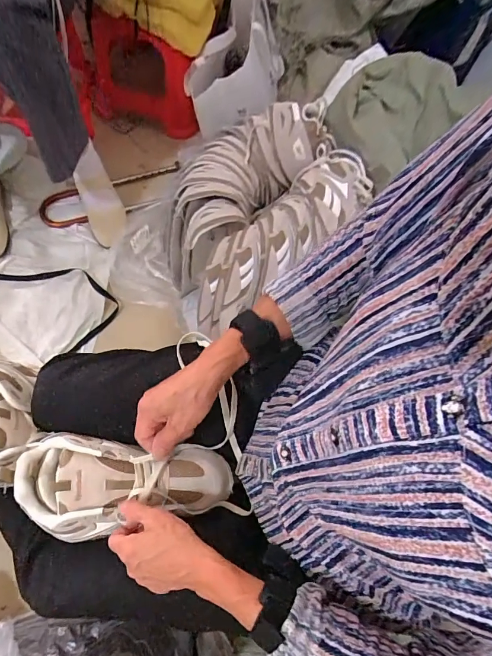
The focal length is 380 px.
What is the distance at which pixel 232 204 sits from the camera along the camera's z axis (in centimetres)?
88.4

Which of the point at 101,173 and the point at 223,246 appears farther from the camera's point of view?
the point at 101,173

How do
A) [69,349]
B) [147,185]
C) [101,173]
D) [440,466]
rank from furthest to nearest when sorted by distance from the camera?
[147,185] > [101,173] > [69,349] > [440,466]

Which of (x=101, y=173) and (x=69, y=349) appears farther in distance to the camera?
(x=101, y=173)

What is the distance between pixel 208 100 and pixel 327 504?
3.154 feet

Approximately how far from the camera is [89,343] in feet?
2.739

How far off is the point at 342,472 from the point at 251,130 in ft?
2.721

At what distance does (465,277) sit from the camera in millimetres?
223

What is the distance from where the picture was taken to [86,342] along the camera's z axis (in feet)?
2.744

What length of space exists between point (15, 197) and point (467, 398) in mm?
1090

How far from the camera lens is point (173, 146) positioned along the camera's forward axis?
111.7cm

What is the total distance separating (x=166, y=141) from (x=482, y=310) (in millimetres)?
1072

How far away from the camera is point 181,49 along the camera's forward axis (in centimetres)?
107.0

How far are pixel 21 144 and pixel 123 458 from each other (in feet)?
3.047

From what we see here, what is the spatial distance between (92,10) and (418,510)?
1.100 m

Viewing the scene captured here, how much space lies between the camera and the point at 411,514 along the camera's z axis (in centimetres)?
20.9

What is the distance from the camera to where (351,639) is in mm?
282

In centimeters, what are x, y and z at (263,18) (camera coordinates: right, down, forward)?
(0.8, -64.9, 104.3)

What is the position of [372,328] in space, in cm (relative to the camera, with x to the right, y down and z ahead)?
(7.3, 0.7, 26.1)

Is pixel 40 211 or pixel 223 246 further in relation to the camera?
pixel 40 211

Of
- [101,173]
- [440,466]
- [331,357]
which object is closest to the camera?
[440,466]

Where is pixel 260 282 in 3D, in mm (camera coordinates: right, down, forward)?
(13, -69, 803)

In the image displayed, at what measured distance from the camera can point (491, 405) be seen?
20.6 cm
